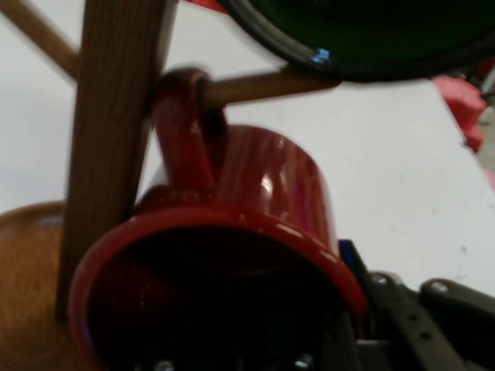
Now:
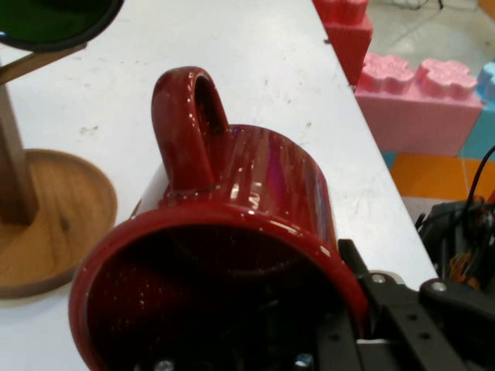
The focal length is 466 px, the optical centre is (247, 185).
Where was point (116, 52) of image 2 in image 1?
hidden
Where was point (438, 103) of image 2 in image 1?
out of view
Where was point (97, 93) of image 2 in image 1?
hidden
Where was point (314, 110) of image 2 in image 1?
[467, 231]
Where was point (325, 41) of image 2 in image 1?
[462, 144]
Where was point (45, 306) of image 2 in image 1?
out of view
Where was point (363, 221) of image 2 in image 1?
out of view
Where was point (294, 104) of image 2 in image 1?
[440, 217]
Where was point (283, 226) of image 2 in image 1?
moved
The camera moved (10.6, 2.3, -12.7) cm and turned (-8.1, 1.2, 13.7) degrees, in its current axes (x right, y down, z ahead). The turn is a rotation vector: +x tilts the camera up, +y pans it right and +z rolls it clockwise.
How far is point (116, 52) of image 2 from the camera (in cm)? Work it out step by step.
In image 1: hidden, so can't triangulate
Depth by eye: about 60.1 cm
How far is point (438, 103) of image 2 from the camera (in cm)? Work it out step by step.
In image 1: out of view, so can't triangulate
Depth by eye: about 108.1 cm
